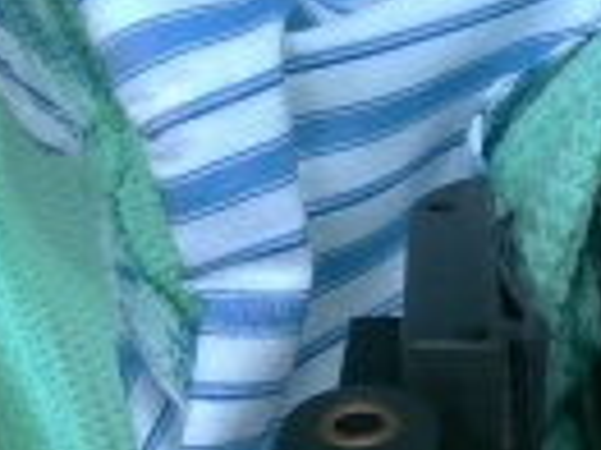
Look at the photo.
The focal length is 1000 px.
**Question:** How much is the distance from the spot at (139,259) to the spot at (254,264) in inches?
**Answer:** 0.6

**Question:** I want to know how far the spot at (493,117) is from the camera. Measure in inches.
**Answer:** 4.0

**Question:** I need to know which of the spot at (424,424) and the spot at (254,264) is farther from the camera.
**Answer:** spot at (254,264)

